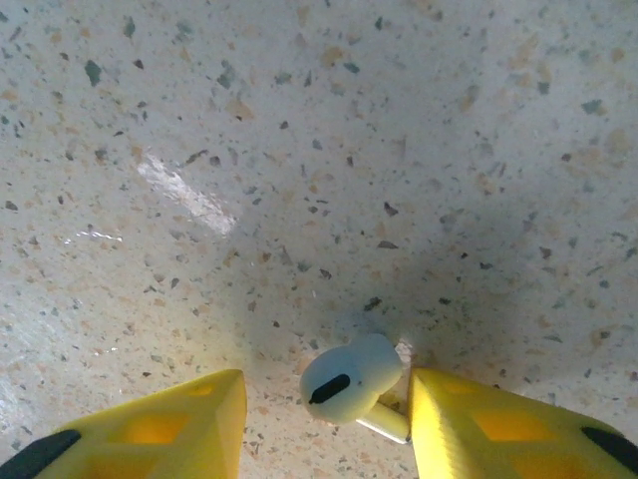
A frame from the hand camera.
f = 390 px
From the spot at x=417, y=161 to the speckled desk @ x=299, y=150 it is 1 in.
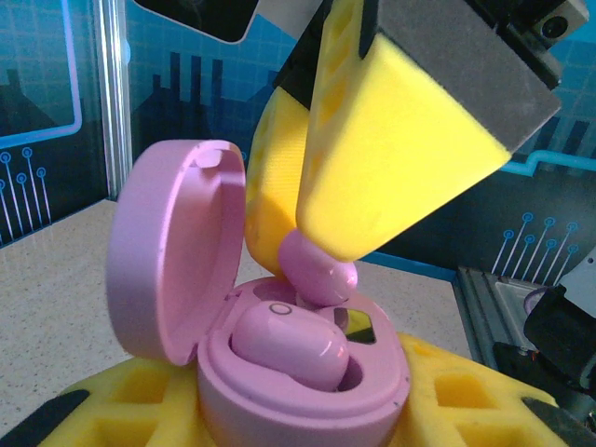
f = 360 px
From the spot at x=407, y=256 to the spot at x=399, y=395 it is 27 in.
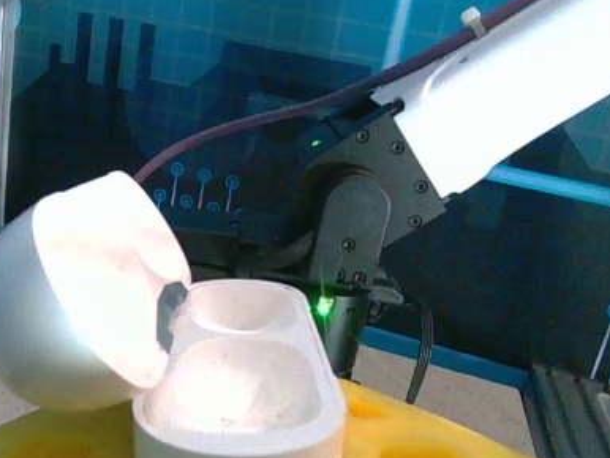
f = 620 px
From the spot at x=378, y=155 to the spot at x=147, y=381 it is 9 in.
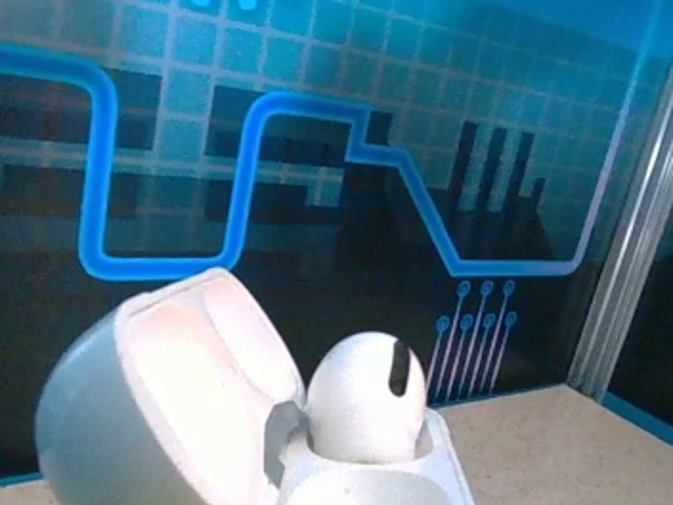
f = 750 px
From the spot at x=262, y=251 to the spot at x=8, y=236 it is 8 in.
